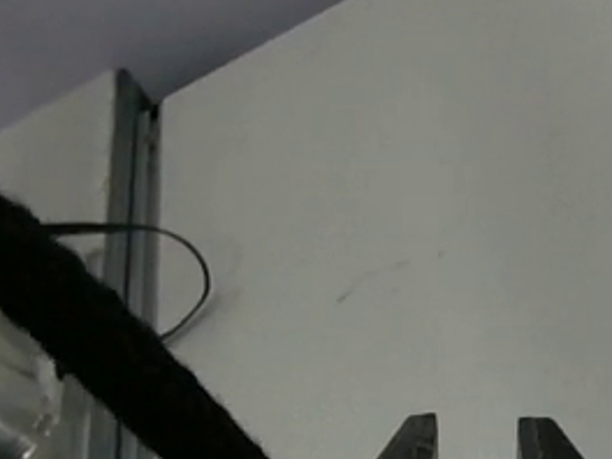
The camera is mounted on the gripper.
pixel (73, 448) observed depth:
48.4cm
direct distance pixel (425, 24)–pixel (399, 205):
15.0cm
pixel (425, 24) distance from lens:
57.6cm
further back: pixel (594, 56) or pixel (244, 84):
pixel (244, 84)
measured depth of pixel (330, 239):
49.6cm
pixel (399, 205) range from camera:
48.4cm
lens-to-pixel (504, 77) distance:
50.4cm
